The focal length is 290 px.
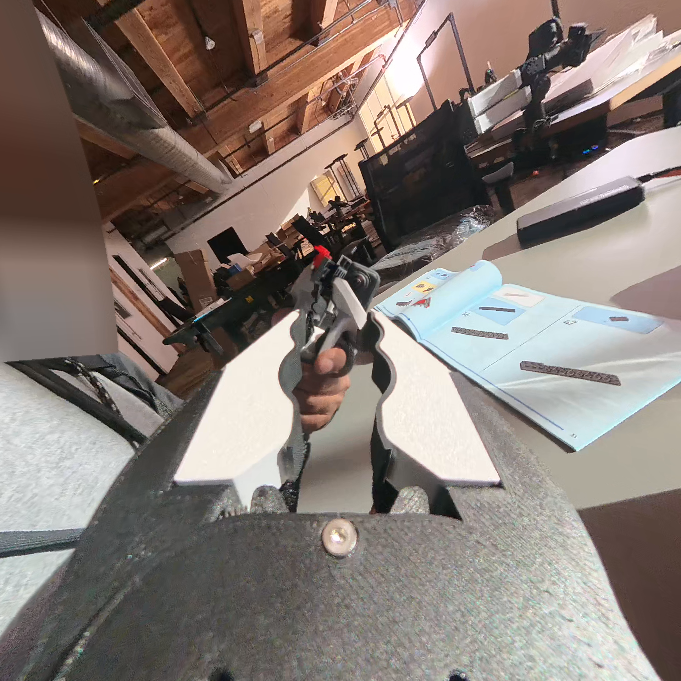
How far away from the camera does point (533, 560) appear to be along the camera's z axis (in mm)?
52

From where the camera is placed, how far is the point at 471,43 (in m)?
4.012

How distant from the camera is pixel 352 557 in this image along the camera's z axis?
0.048m

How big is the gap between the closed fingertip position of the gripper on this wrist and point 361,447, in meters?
0.160

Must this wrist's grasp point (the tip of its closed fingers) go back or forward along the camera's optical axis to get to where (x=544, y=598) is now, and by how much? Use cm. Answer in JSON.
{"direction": "back", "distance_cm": 10.9}

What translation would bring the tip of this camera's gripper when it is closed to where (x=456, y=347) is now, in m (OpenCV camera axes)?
(0.125, 0.022, 0.152)

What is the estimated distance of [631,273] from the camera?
10.31 inches

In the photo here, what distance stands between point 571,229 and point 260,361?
0.462 metres

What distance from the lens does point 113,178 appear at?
4365mm

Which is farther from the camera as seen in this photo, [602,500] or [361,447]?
[361,447]

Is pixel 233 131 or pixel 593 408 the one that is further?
pixel 233 131

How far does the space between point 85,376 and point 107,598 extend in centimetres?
26.4

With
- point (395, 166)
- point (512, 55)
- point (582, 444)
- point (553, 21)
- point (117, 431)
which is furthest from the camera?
point (512, 55)

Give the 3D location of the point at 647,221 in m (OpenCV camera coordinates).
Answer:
(0.333, -0.129, 0.309)

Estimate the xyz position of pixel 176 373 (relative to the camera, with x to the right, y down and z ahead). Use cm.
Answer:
(-280.3, 56.5, 487.2)

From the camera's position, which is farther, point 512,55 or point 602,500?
point 512,55

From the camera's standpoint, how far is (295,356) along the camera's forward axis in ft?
0.349

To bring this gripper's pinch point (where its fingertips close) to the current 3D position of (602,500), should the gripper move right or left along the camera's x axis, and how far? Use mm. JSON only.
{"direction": "right", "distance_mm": 138}

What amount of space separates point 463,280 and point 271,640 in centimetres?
37.3

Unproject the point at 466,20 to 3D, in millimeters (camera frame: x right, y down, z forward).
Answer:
(1727, -4397, 3924)

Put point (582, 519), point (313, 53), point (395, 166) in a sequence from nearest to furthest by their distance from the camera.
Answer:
point (582, 519) < point (395, 166) < point (313, 53)

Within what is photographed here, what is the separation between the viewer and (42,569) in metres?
0.141

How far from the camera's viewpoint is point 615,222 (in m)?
0.338

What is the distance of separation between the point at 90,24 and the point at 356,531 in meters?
3.653

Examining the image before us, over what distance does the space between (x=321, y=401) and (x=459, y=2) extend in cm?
616.9

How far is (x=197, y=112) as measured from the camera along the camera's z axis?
435.0 centimetres

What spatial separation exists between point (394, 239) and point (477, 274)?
44.99 inches
